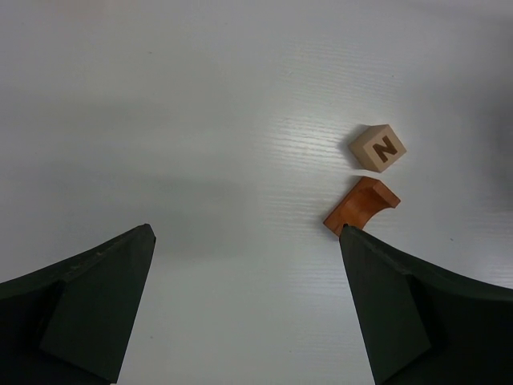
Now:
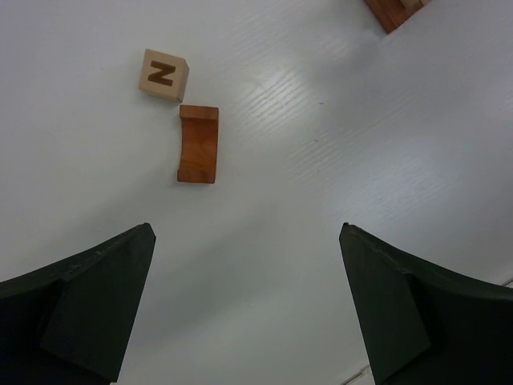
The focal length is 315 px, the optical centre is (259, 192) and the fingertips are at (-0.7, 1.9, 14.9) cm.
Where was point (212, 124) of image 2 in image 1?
[382, 206]
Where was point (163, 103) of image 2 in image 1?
[352, 161]
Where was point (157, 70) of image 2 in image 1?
[383, 145]
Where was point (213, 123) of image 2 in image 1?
[384, 206]
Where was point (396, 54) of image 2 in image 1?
out of view
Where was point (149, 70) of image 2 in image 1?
[378, 140]
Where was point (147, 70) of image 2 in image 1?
[377, 139]
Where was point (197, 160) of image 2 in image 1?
[348, 219]
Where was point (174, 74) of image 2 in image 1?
[392, 156]
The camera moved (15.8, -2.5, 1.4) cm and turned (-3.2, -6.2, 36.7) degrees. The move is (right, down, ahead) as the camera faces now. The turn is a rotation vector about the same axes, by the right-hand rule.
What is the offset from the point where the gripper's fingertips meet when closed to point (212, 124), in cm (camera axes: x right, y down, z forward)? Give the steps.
Same point in image 1: (382, 206)
Lens distortion: small
Without the rotation = (382, 206) rotated by (3.2, 6.2, -36.7) degrees = (399, 98)
Shift in x = 399 - 212 = 187 px
Pixels from centre = 399 - 259 = 140 px
Depth = (focal length * move right - pixels from centre * move ahead) / shift = (315 * 15.8 - 140 * 1.4) / 187 = (4977 - 196) / 187 = 4781 / 187 = 25.6 cm
Right of the camera = (x - centre x) * depth / focal length = (212 - 259) * 25.6 / 315 = -3.8 cm
Down from the camera = (y - centre y) * depth / focal length = (124 - 192) * 25.6 / 315 = -5.5 cm
From the fingertips = (right, down, depth) - fingertips = (-3.8, -5.5, 25.6) - (-0.7, 1.9, 14.9) = (-3.1, -7.4, 10.7) cm
Would closing now pinch that exact spot? no
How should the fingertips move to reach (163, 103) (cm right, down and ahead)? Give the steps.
Same point in image 1: (352, 161)
Lens distortion: small
Without the rotation = (352, 161) rotated by (3.2, 6.2, -36.7) degrees = (345, 80)
Shift in x = 345 - 163 = 182 px
Pixels from centre = 345 - 259 = 86 px
Depth = (focal length * move right - pixels from centre * move ahead) / shift = (315 * 15.8 - 86 * 1.4) / 182 = (4977 - 120.4) / 182 = 4856.6 / 182 = 26.7 cm
Right of the camera: about -8.2 cm
Down from the camera: about -7.7 cm
From the fingertips = (right, down, depth) - fingertips = (-8.2, -7.7, 26.7) - (-0.7, 1.9, 14.9) = (-7.5, -9.6, 11.8) cm
Would closing now pinch that exact spot? no
